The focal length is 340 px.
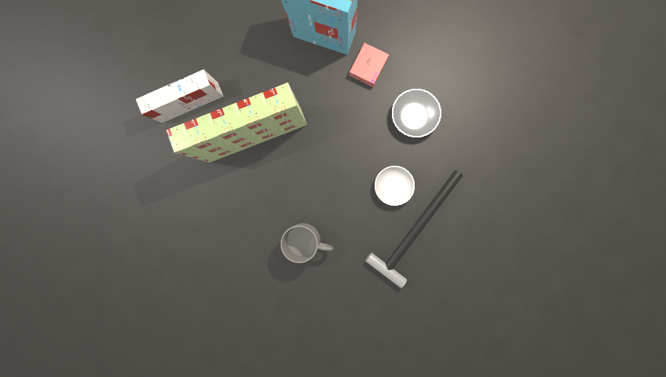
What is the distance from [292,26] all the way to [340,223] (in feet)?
1.66

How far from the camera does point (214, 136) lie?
2.312ft

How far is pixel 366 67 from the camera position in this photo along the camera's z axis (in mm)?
858

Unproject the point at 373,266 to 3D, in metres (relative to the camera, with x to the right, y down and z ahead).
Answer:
(0.102, 0.196, 0.848)

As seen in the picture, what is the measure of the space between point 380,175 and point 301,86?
31.2cm

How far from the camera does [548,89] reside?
864mm

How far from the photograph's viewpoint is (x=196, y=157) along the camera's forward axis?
0.80 meters

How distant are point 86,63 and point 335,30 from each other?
0.69 metres

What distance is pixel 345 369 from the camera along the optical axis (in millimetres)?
863

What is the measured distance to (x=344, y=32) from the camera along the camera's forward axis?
773 millimetres

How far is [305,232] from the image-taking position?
2.867ft

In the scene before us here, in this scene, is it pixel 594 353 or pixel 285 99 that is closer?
pixel 285 99

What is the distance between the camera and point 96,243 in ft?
2.95

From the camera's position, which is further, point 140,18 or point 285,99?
point 140,18

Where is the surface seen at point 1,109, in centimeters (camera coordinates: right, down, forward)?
(-90.5, -21.5, 92.2)

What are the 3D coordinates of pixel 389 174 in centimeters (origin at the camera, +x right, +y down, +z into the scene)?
(14.4, -3.5, 86.8)

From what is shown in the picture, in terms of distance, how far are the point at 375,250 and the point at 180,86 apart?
2.053 ft

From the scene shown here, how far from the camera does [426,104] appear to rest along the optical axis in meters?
0.87

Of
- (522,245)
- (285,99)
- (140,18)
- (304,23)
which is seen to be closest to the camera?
(285,99)

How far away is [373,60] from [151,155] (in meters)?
0.63

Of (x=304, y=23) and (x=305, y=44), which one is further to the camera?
(x=305, y=44)

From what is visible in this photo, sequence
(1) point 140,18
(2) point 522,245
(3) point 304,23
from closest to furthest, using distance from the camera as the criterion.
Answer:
1. (3) point 304,23
2. (2) point 522,245
3. (1) point 140,18

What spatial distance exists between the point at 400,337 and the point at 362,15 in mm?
841
